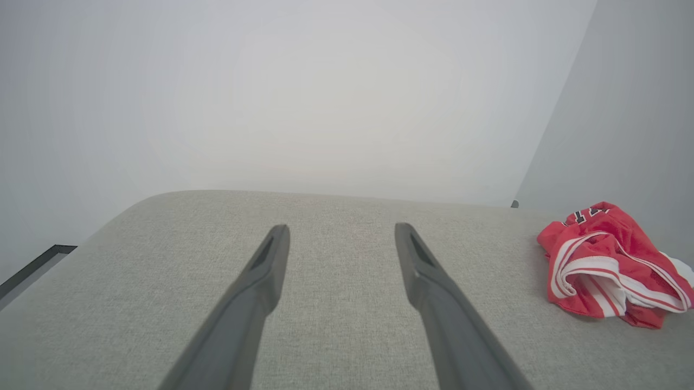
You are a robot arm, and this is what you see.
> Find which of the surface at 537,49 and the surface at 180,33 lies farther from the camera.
The surface at 537,49
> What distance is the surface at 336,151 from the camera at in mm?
660 mm
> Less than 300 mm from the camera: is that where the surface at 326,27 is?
No
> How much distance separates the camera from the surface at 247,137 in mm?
624 mm
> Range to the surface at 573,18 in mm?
561 mm
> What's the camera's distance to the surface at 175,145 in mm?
615 mm
